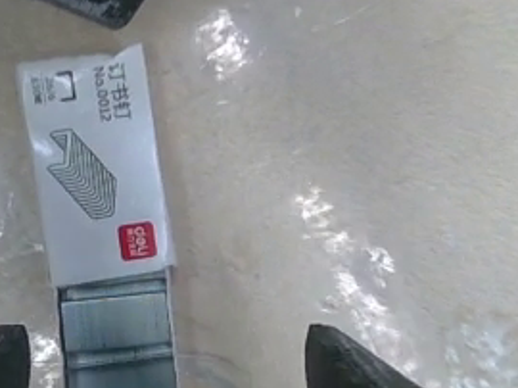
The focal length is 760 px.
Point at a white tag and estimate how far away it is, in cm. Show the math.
Location: (87, 104)
Edges: (79, 59), (114, 277)
Size in the image = sqrt((114 - 79)^2 + (277 - 59)^2) = 221 px
Actual size ≈ 5.2 cm
Distance = focal length * actual size / size in the image = 760 * 5.2 / 221 = 17.9 cm
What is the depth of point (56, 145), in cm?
18.0
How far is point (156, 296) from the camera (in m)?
0.183
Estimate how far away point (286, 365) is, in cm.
19.4
